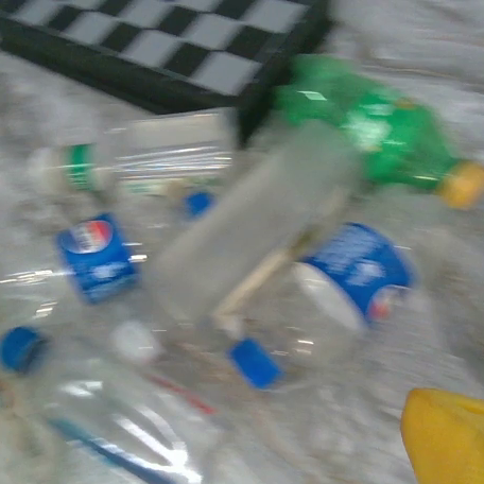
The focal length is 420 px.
To nest the blue-capped bottle located at 310,313 onto the labelled green plastic bottle located at 401,140, which horizontal direction must the blue-capped bottle located at 310,313 move as the camera sees it: right or left?
A) left
B) right
-> B) right
Would cropping away the right half of this picture keep the labelled green plastic bottle located at 401,140 in view?
A) no
B) yes
-> A) no
